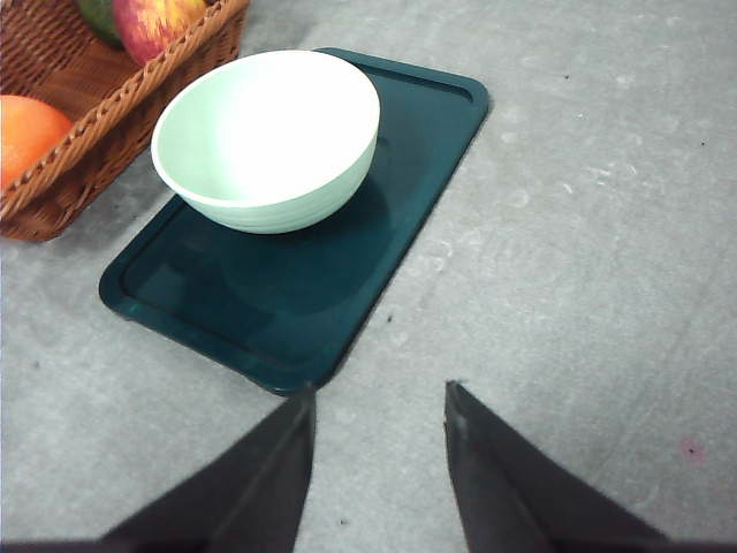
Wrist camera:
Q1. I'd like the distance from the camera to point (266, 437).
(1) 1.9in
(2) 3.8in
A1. 2

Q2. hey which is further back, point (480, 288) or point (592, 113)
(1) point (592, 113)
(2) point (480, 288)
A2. 1

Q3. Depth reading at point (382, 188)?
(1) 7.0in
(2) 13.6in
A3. 2

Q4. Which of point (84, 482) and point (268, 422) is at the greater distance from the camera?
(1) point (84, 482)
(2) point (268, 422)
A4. 1

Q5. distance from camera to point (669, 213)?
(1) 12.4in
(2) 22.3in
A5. 1

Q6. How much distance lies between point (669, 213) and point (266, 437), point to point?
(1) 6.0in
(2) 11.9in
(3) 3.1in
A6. 2

